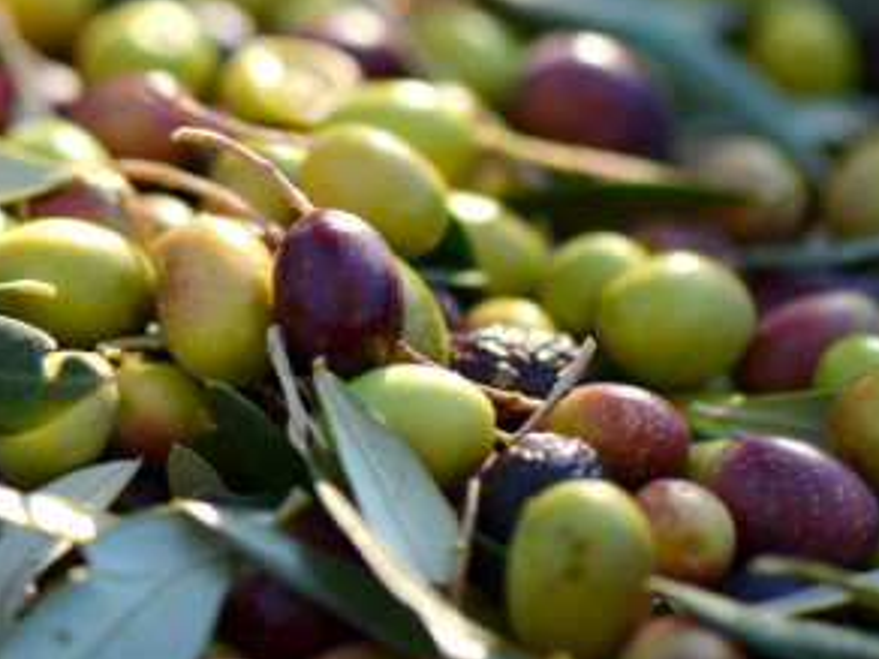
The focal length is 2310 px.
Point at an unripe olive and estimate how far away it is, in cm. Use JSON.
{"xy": [579, 570], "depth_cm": 25.8}
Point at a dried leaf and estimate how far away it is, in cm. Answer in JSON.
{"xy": [100, 645], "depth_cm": 26.2}
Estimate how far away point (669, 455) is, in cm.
29.0
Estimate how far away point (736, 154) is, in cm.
38.2
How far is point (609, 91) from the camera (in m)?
0.37
